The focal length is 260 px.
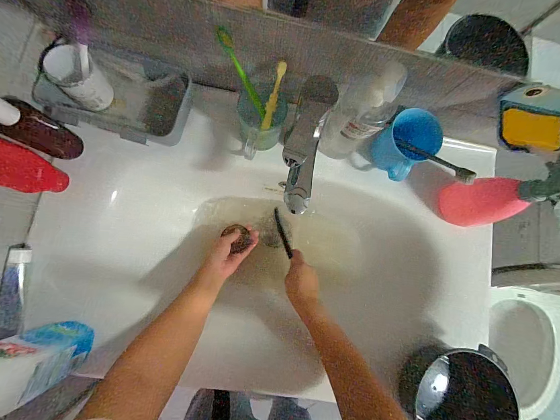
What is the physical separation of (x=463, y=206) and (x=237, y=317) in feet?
1.602

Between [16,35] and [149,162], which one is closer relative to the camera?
[16,35]

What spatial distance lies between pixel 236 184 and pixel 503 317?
1.252m

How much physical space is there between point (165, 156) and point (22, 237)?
0.255m

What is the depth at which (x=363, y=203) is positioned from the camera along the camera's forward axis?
56.6cm

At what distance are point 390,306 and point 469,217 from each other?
230 millimetres

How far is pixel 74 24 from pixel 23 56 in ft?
0.276

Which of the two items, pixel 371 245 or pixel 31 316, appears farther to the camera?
pixel 371 245

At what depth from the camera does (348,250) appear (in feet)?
1.979

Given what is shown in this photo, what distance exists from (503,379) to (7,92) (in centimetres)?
83.3

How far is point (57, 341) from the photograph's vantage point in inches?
13.11

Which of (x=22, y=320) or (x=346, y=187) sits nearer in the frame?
(x=22, y=320)

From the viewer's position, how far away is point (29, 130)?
14.87 inches

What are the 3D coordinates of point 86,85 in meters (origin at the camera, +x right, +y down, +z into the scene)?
(-0.295, -0.190, 0.399)

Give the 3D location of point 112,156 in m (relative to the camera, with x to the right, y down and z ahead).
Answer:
(-0.301, -0.096, 0.471)

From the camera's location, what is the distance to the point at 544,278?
80.5 centimetres

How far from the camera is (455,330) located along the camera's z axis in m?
0.519

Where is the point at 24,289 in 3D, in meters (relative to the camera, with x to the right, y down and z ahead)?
(-0.383, 0.119, 0.393)

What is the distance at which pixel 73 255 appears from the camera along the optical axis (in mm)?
440

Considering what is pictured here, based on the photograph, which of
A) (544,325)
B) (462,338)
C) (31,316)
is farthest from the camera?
(544,325)

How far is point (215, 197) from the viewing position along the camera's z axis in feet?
1.925

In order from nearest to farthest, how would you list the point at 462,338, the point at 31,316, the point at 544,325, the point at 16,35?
1. the point at 16,35
2. the point at 31,316
3. the point at 462,338
4. the point at 544,325

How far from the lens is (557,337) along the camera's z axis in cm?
95.8
